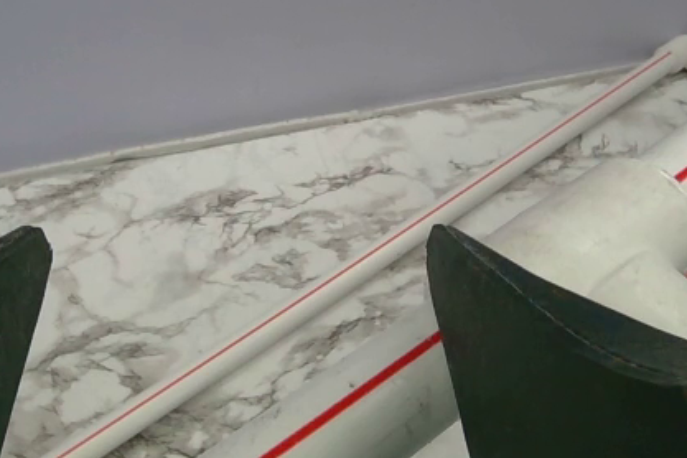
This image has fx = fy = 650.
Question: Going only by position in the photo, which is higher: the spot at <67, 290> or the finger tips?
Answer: the finger tips

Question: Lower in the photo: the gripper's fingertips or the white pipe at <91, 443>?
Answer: the white pipe at <91, 443>

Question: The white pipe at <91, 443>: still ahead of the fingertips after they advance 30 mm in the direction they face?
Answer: yes

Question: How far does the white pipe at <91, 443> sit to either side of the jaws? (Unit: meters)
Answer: left by 0.126 m

